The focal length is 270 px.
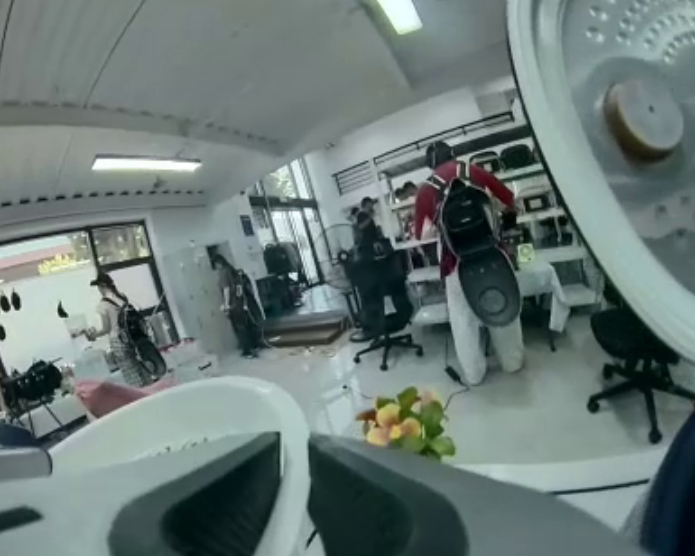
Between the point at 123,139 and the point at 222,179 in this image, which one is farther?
the point at 222,179

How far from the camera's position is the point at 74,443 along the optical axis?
0.355 ft

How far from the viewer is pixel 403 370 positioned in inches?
88.88

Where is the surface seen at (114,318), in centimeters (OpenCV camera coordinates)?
(-234.9, 37.7, 213.6)

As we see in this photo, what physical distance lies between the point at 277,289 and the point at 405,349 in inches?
114.62

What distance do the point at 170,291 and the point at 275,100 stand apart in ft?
10.129

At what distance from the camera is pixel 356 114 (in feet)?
10.640

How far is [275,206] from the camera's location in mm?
5082

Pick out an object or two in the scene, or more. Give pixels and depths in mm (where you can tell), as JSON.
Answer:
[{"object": "flowers", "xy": [408, 423], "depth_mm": 276}, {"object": "raised lid", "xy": [683, 114]}]

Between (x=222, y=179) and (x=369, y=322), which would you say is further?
(x=222, y=179)

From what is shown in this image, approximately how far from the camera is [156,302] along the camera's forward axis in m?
3.559

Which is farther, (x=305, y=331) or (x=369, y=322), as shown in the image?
(x=305, y=331)

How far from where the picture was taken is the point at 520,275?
1.995 m

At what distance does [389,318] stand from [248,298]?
2.377 m

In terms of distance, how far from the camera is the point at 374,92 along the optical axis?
9.979 ft

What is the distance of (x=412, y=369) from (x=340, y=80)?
114.89 inches

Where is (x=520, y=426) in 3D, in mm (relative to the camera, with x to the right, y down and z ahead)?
(995, 790, 1306)

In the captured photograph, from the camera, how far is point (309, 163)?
5.511 meters
